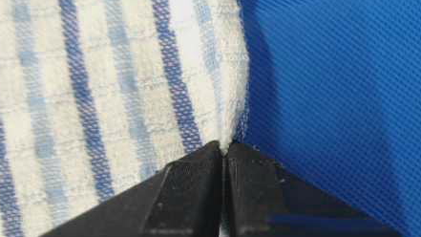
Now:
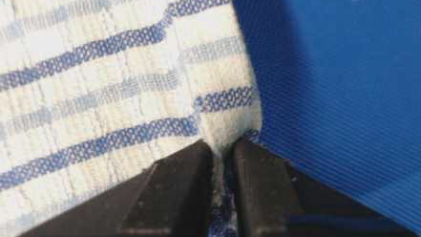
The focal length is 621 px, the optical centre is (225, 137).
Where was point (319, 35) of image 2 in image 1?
out of view
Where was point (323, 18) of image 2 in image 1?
out of view
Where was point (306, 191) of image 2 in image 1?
on the gripper
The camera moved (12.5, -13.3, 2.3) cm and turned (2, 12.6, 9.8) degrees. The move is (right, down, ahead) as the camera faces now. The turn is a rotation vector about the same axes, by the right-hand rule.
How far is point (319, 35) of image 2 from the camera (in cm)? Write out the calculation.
In image 1: out of view, so can't triangulate
Depth ≈ 19.2 cm
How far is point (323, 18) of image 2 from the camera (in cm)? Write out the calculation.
In image 1: out of view, so can't triangulate
Depth ≈ 19.3 cm
